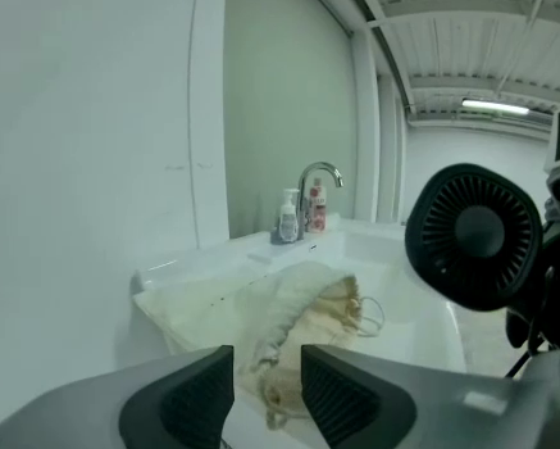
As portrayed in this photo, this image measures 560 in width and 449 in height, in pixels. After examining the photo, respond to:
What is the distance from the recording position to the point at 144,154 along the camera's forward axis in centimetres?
32.1

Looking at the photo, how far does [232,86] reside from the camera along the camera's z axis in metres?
0.603

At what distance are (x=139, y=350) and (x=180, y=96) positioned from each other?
1.891ft

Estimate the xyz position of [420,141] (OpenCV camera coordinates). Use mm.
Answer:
(3133, -1926, 3774)

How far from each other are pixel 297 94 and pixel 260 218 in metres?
0.669

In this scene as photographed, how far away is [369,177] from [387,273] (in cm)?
133.2

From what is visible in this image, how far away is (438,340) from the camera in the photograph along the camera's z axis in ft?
0.912

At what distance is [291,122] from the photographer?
886 millimetres

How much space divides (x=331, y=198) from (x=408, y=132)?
4108mm

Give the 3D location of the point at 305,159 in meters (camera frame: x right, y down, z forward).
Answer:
(0.136, -0.343, 1.015)

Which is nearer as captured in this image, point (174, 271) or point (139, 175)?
point (139, 175)

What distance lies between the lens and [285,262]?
53.1 cm

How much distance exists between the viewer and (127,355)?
0.969 ft

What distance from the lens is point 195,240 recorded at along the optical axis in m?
0.428

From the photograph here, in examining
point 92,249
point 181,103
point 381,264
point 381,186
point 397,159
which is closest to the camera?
point 92,249

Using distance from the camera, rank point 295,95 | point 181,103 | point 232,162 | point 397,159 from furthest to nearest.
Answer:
1. point 397,159
2. point 295,95
3. point 232,162
4. point 181,103

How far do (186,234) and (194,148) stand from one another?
0.637ft

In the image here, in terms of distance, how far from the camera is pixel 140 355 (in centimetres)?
31.8

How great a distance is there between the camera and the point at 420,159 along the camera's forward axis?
3.828m

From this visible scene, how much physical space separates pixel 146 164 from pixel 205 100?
0.679ft

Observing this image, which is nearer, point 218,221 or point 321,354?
point 321,354

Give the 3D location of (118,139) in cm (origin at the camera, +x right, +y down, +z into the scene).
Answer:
(-28.7, -16.7, 27.9)

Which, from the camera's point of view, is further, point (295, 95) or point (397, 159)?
point (397, 159)
